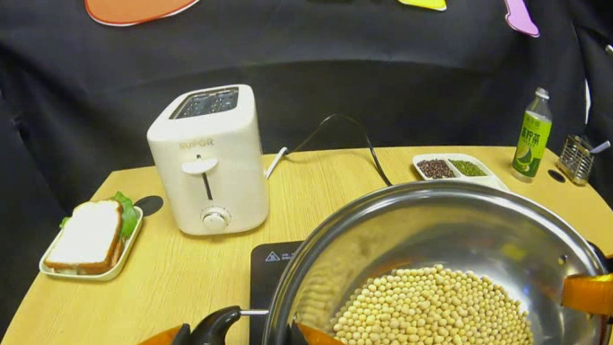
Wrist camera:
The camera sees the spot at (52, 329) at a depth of 17.3 cm.
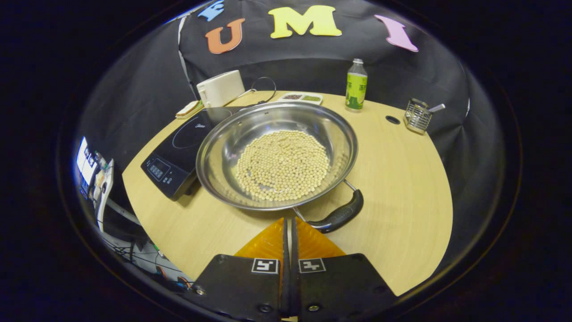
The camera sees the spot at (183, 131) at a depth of 34.2 cm.
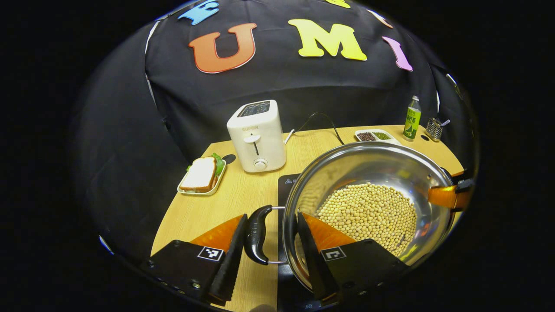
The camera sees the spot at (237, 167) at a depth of 38.9 cm.
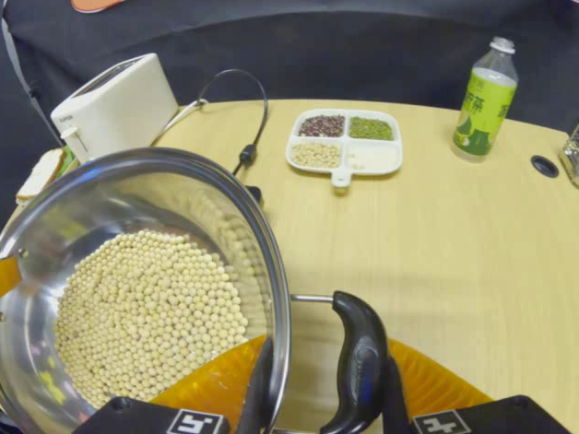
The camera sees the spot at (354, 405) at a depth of 8.8 cm.
